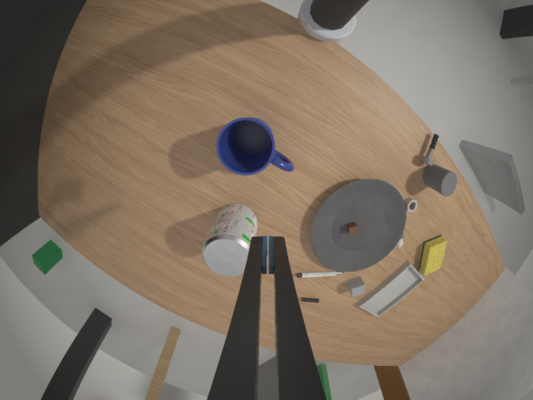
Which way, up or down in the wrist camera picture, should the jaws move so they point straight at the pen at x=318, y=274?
It has to go down to point at the pen at x=318, y=274.
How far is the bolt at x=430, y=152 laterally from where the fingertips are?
That's 30.0 cm to the right.
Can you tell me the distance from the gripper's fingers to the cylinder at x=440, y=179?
36.7 cm away.
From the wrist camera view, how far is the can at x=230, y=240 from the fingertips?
About 18.1 cm straight-line.
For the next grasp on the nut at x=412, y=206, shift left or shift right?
Looks like right.
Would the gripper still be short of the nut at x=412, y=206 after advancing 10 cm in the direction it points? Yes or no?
yes
